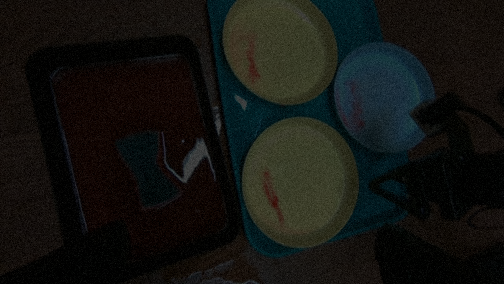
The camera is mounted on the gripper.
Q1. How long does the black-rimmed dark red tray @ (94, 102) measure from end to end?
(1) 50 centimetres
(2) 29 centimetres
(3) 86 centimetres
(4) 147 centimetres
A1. (2) 29 centimetres

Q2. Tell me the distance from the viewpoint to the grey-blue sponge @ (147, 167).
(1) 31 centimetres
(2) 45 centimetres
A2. (1) 31 centimetres

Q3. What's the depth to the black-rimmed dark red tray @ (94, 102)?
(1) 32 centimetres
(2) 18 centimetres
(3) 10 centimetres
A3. (1) 32 centimetres

